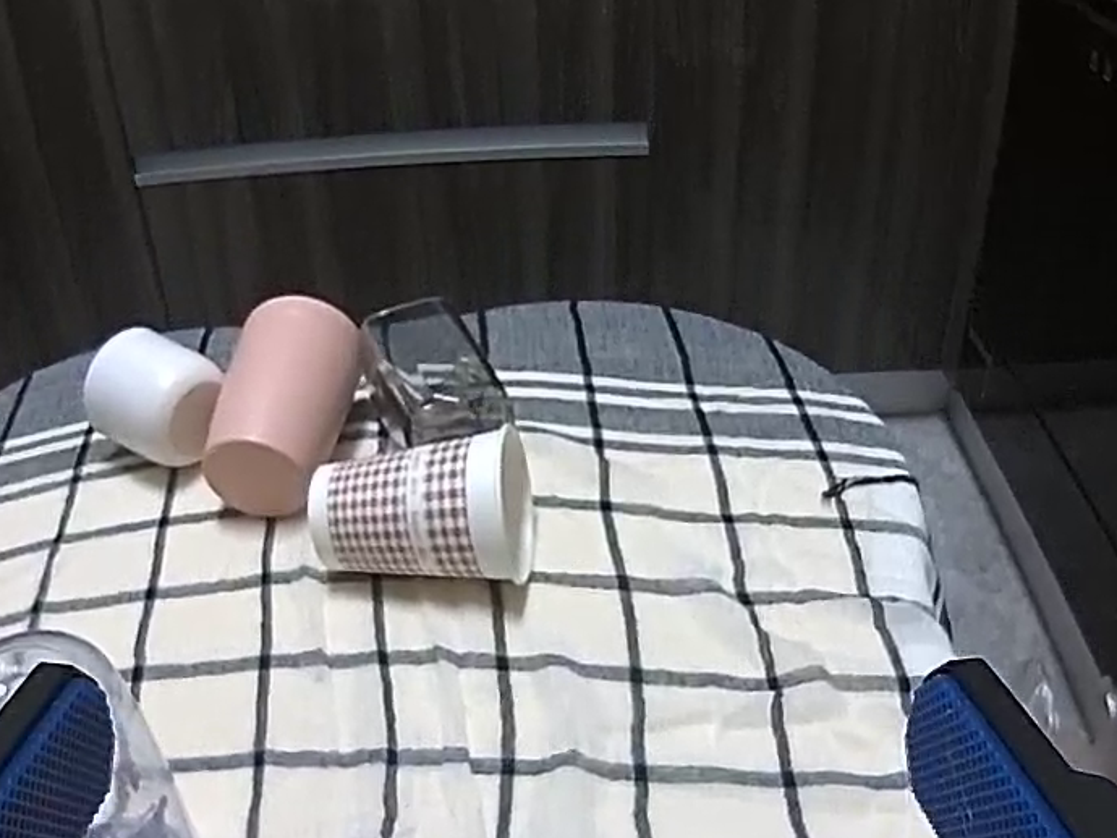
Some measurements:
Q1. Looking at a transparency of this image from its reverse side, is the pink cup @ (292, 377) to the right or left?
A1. right

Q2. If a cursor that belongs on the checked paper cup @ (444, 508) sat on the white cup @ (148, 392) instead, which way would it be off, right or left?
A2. left

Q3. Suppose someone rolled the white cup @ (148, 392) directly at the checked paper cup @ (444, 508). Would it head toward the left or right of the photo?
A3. right

